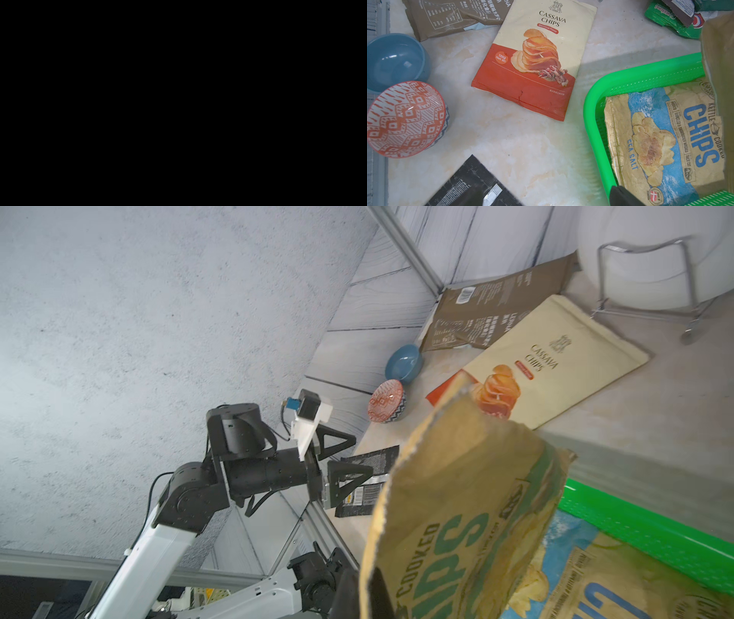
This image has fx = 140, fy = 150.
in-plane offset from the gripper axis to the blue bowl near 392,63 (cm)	left by 29.3, up by 4.7
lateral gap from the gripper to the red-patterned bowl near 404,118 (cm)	left by 23.7
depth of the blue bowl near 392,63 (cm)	26.9
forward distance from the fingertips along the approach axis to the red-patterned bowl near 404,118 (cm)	14.4
